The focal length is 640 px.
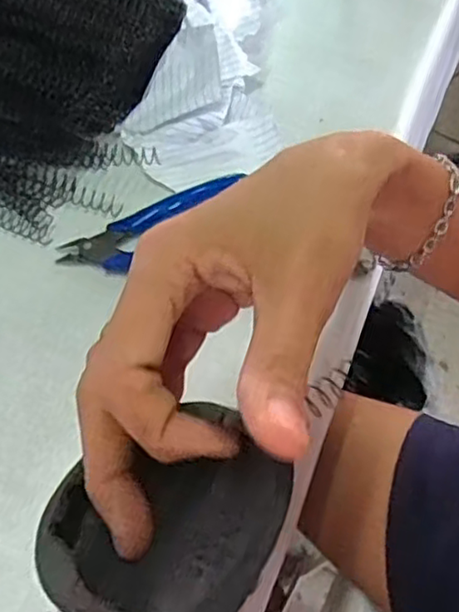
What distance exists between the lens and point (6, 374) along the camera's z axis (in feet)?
1.167

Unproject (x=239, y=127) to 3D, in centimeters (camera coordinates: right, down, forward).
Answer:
(0.7, -12.6, 43.9)

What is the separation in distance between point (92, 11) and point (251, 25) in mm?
131

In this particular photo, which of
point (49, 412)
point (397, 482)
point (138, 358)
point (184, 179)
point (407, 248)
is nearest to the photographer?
point (138, 358)

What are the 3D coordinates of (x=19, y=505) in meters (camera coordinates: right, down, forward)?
(-0.094, 0.088, 0.324)

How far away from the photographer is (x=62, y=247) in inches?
15.59

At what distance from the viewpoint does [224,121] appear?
435mm

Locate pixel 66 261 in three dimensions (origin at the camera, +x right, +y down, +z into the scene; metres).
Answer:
(-0.095, -0.028, 0.391)

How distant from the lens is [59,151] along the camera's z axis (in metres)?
0.420

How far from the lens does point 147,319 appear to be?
0.648 ft

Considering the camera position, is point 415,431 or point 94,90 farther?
point 415,431

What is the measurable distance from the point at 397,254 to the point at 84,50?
261 millimetres

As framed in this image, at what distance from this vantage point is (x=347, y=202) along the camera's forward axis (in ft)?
0.715

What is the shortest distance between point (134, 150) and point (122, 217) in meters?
0.054

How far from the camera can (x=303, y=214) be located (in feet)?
0.697

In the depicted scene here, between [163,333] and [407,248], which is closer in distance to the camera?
[163,333]

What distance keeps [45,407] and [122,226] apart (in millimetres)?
115

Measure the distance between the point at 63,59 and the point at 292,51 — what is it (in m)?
0.187

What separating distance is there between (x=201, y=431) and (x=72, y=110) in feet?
0.967

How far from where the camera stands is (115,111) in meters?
0.431

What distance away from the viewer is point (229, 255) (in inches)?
8.16

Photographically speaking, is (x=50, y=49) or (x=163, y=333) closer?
(x=163, y=333)

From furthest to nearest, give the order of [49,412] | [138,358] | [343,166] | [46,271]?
[46,271] → [49,412] → [343,166] → [138,358]
